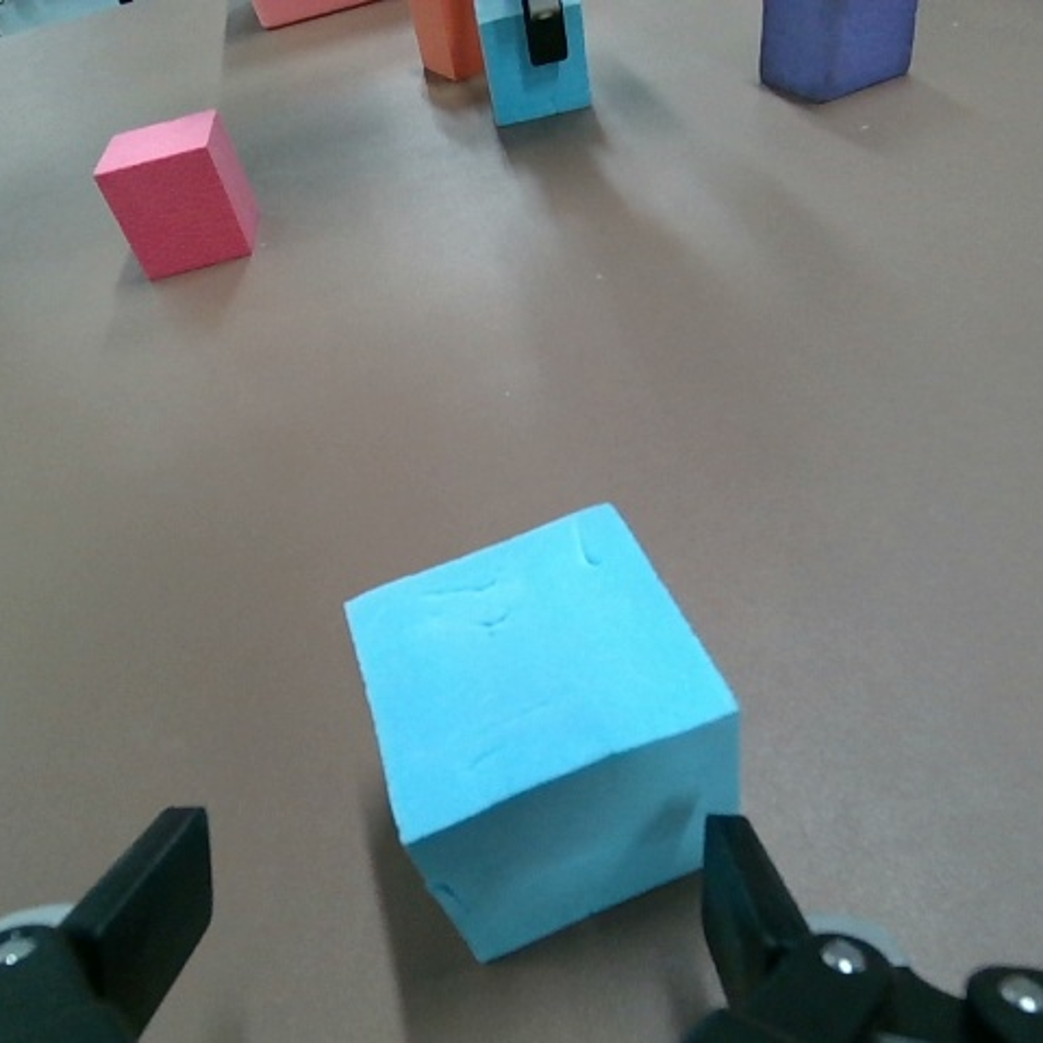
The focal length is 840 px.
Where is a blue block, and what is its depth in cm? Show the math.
Pixel: (826, 48)
Endpoints: (761, 51), (911, 51)
Span in the image = 911 - 761 = 150 px
Actual span ≈ 7.8 cm
Depth = focal length * actual span / span in the image = 840 * 7.8 / 150 = 43.7 cm
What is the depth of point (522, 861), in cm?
15.3
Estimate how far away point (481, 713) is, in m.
0.152
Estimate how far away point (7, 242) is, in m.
0.529
